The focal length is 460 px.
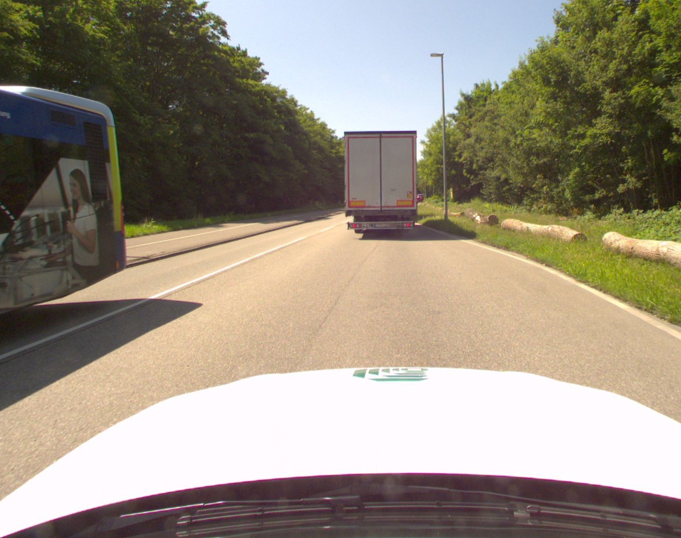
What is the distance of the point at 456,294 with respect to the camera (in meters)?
6.96

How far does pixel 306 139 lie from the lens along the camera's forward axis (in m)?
63.2

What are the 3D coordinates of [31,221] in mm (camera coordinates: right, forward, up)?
(-3645, 5873, 601)

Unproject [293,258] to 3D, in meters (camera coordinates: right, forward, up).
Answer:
(-1.11, 11.70, 0.29)

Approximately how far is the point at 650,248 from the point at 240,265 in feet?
28.1

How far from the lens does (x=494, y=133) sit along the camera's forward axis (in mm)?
33610

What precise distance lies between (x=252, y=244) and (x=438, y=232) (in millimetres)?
7223

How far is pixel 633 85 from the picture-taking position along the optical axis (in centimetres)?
1487

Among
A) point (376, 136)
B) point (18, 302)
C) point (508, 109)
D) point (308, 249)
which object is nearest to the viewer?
point (18, 302)

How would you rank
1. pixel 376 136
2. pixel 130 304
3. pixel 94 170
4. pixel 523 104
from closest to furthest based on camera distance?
pixel 94 170 → pixel 130 304 → pixel 376 136 → pixel 523 104

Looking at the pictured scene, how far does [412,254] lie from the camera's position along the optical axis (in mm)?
11709

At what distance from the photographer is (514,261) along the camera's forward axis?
10.0 metres

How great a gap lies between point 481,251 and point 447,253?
0.91 metres

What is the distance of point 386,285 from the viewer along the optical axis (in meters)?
7.94

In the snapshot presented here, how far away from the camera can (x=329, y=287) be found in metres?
7.89

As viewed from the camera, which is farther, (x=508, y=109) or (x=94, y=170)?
(x=508, y=109)

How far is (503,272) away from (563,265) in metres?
1.16

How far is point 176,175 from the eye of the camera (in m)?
31.2

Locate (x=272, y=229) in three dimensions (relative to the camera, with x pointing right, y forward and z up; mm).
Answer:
(-3477, 24746, 2135)

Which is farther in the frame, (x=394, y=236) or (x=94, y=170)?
(x=394, y=236)

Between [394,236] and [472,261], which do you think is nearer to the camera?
[472,261]

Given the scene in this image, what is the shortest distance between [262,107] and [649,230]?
36.2 meters

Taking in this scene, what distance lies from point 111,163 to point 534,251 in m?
8.75
